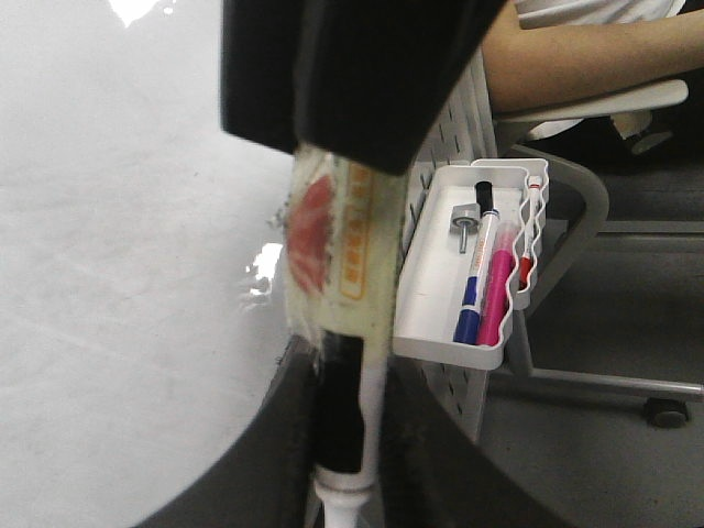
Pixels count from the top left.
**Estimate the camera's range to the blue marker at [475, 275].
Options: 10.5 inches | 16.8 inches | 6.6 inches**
16.8 inches

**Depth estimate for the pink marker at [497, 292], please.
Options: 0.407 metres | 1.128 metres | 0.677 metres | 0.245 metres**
0.407 metres

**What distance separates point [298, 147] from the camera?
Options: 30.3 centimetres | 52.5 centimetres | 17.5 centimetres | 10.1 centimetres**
10.1 centimetres

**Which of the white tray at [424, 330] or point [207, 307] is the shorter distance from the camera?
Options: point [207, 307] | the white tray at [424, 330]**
point [207, 307]

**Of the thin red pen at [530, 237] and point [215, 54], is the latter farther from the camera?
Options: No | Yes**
No

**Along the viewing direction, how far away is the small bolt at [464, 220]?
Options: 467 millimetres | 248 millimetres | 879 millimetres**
467 millimetres

